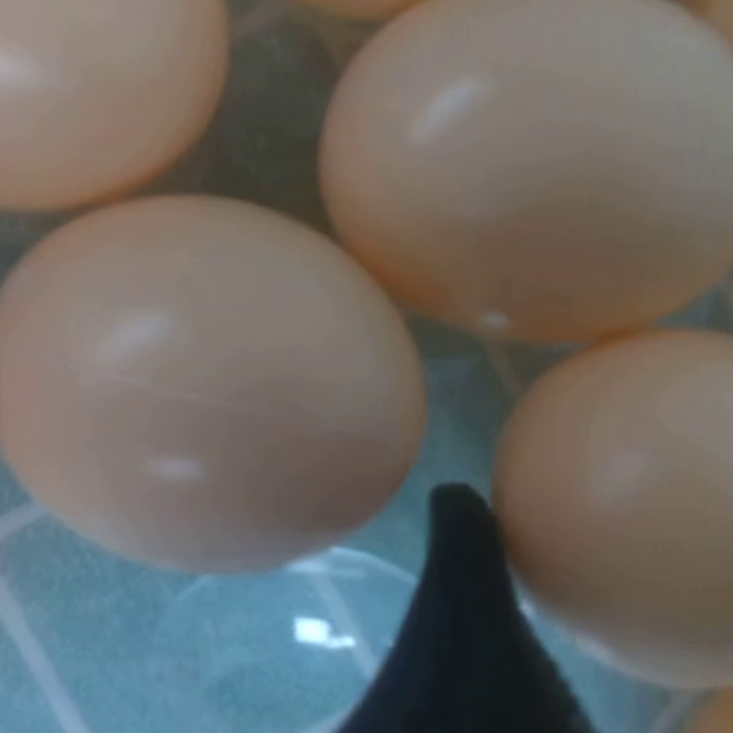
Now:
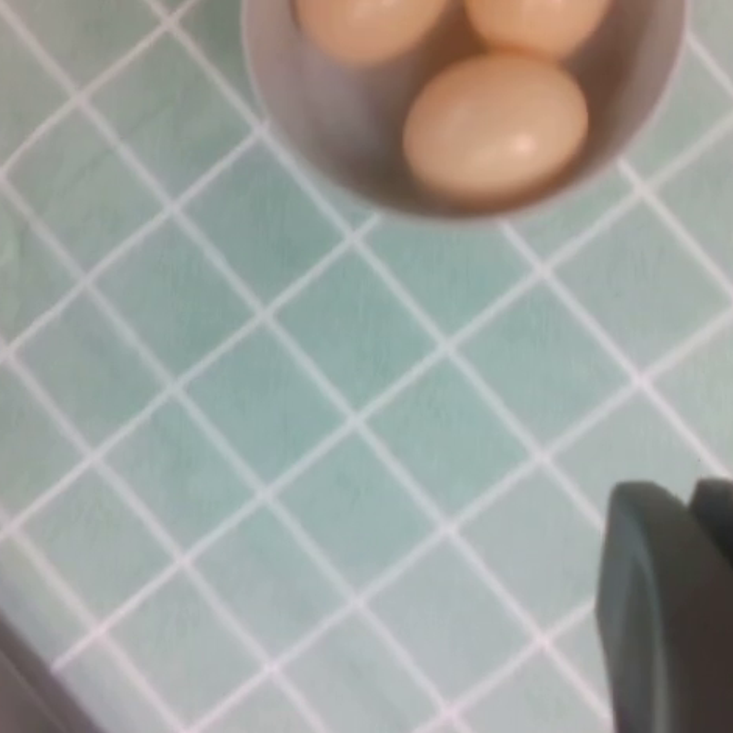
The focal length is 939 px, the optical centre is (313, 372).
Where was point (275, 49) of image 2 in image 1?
out of view
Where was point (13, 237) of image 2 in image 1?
out of view
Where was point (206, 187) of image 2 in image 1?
out of view
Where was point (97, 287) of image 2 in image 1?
out of view
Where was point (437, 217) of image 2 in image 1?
out of view
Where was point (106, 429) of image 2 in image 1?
out of view
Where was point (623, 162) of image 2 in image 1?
out of view
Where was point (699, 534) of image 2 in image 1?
on the gripper
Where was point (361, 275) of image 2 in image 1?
out of view
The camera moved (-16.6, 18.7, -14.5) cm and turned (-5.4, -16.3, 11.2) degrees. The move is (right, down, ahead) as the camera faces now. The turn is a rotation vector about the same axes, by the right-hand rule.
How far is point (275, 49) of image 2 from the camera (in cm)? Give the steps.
Same point in image 1: out of view, so can't triangulate
Depth by eye ≈ 28.1 cm
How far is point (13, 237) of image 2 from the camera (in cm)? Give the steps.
Same point in image 1: out of view, so can't triangulate
Depth by eye ≈ 32.4 cm
